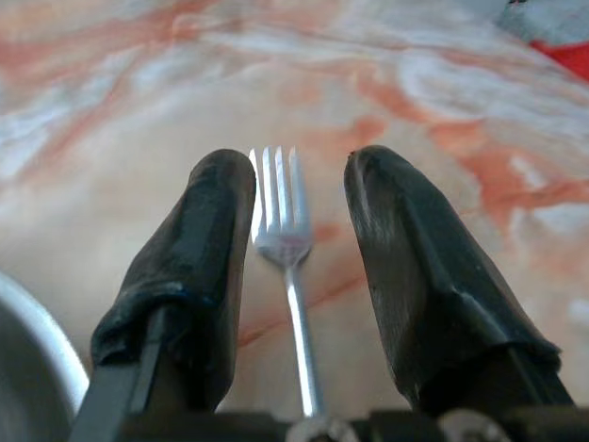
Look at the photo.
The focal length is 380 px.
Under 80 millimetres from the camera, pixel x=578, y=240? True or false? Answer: false
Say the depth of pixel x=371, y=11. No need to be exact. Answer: 315 millimetres
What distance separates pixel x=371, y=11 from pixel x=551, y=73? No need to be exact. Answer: 146 millimetres
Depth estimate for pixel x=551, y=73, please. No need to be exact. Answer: 269 millimetres
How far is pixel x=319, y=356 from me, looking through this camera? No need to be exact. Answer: 119 millimetres
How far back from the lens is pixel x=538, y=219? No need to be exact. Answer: 168 millimetres
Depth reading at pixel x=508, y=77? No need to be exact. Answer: 258 millimetres
